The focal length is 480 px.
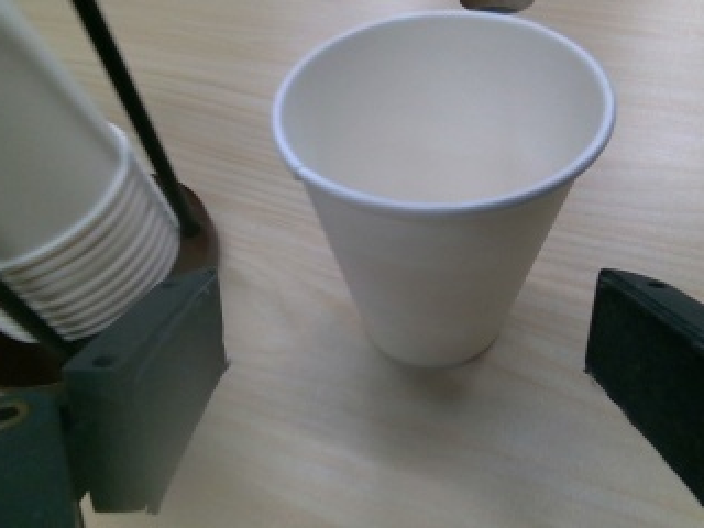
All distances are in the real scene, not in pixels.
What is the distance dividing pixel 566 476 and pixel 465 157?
0.100m

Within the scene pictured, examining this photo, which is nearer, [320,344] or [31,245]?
[31,245]

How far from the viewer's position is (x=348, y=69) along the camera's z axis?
0.130m

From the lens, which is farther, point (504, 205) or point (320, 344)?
point (320, 344)

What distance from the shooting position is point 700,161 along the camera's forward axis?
0.205 metres

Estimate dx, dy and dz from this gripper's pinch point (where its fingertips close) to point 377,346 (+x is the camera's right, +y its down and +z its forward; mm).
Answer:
(-3, 23, 57)

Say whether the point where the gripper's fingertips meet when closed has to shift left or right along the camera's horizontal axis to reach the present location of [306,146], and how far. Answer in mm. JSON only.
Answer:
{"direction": "left", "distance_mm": 23}

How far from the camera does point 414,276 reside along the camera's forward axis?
4.25 inches

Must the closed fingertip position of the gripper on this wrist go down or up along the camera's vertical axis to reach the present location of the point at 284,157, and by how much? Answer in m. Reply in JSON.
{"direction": "up", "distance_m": 0.029}

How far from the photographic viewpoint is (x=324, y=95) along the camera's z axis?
127 mm

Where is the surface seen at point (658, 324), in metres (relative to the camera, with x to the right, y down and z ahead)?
(0.050, 0.010, 0.076)

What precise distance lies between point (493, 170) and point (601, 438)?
0.088 meters

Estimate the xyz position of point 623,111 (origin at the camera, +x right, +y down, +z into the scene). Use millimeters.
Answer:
(134, -76, 231)

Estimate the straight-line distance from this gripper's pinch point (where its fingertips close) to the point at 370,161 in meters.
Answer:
0.053

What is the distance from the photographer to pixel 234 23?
1.106 feet

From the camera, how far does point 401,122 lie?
0.146 meters

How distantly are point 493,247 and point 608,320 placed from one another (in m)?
0.026

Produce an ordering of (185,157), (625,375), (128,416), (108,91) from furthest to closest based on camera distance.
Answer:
1. (108,91)
2. (185,157)
3. (625,375)
4. (128,416)

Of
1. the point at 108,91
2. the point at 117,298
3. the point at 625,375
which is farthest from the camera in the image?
the point at 108,91

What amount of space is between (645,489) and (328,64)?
0.478ft

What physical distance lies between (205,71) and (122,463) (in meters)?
0.285

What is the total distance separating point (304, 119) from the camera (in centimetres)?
12.1

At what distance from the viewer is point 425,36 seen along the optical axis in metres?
0.132

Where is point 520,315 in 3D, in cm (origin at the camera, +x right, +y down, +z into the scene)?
(6.0, 1.8, 16.9)

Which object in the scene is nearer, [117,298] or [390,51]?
[390,51]

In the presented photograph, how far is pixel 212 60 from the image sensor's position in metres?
0.308

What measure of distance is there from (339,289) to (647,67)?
0.211 m
